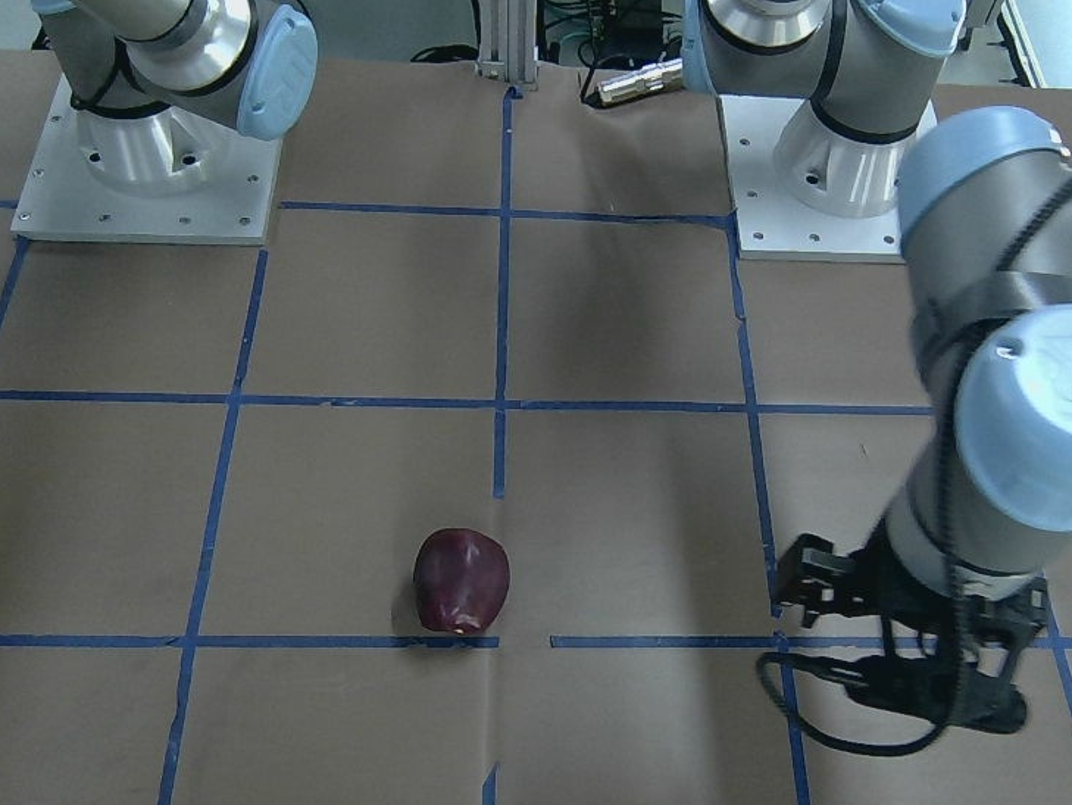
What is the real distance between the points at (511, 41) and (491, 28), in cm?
2.7
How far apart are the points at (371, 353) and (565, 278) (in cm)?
21.4
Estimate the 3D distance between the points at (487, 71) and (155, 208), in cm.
39.8
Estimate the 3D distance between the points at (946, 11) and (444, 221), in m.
0.522
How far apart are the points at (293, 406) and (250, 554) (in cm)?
15.3
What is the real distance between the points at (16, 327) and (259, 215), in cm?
25.8
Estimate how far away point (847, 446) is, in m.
0.963
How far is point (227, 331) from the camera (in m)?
0.998
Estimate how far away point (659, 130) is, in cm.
115.6
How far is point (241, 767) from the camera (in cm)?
79.3
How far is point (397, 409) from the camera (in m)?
0.961
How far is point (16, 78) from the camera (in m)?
1.154
